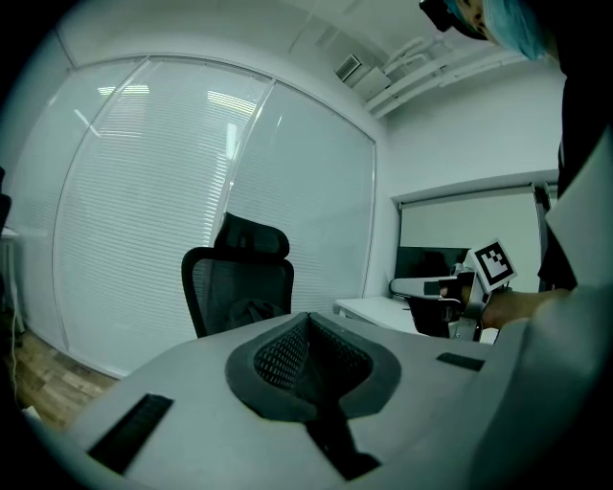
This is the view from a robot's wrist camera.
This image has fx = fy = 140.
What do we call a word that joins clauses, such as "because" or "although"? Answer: A word that joins clauses is called a conjunction.
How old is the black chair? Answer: Can't tell from the photo
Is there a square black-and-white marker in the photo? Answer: Yes, on the right side
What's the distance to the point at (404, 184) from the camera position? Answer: 135.8 centimeters
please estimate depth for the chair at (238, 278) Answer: 54.5 centimeters
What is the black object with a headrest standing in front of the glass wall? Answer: An office chair
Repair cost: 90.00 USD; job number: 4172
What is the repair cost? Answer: The repair cost is 90.00 USD.
